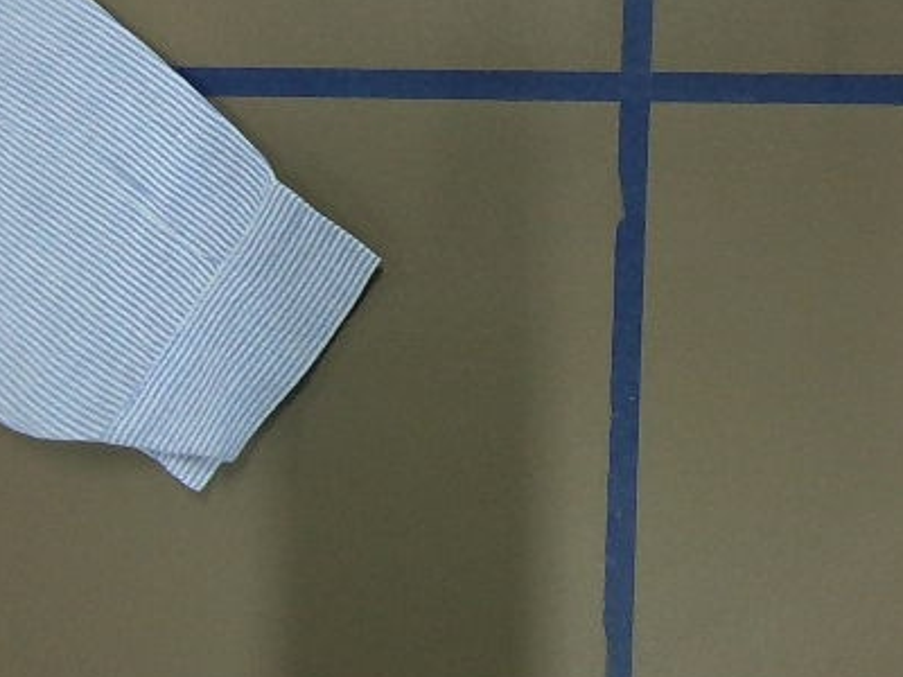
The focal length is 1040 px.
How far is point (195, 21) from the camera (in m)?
0.359
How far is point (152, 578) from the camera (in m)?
0.359
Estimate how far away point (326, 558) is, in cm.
35.4
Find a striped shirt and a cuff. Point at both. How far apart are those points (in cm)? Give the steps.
Striped shirt: at (75, 242), depth ≈ 36.1 cm
Cuff: at (265, 319), depth ≈ 35.3 cm
Offset in the image plane ≈ 7.3 cm
Depth offset = 36.1 - 35.3 = 0.8 cm
Straight-line distance = sqrt(offset in the image plane^2 + depth offset^2) = sqrt(7.3^2 + 0.8^2) = 7.3 cm
